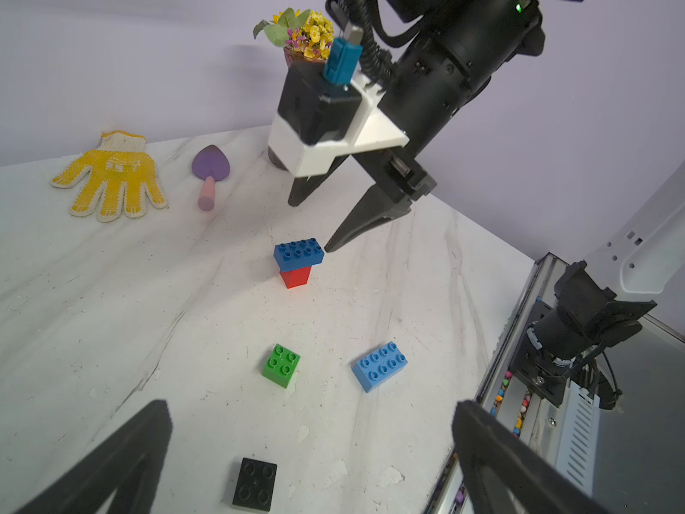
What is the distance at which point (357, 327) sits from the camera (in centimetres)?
41.2

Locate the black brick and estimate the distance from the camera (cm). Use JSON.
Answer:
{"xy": [254, 484], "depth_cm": 24.3}

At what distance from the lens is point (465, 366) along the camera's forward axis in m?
0.43

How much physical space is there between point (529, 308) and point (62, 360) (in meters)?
0.69

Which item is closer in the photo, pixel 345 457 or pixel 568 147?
pixel 345 457

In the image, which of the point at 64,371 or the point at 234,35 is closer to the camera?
the point at 64,371

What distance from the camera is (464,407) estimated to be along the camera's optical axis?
98 millimetres

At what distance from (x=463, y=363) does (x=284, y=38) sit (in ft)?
1.88

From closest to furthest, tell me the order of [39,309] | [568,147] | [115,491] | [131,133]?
1. [115,491]
2. [39,309]
3. [131,133]
4. [568,147]

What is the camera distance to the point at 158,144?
1.846 ft

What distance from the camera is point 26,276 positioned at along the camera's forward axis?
30.8 centimetres

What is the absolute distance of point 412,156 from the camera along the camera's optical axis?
0.23m

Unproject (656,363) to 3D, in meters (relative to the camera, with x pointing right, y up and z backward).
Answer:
(0.557, -0.177, -0.571)

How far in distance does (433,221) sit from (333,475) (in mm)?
534

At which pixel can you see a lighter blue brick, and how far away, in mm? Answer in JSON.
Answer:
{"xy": [378, 365], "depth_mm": 361}

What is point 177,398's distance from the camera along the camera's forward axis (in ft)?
0.93

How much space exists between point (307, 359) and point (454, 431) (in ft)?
0.90

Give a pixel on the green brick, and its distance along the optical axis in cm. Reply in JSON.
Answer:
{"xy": [281, 365], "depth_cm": 32.1}

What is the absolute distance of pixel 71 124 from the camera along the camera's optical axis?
1.518ft

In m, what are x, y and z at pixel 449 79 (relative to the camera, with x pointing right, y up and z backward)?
(0.071, 0.113, -0.201)

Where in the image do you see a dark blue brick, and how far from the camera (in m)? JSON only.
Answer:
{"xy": [298, 254], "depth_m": 0.388}
